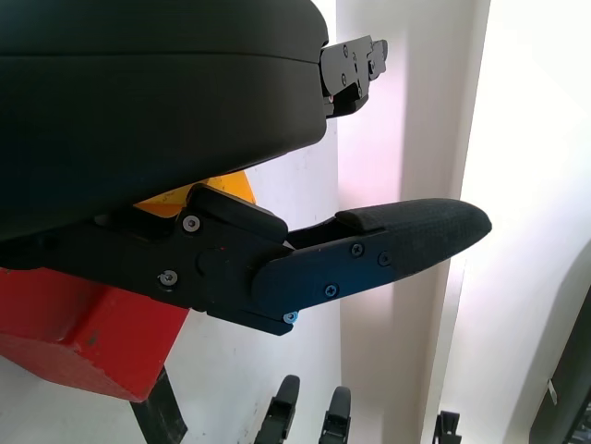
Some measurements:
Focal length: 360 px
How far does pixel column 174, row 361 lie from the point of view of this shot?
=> Somewhere near 23.1 cm.
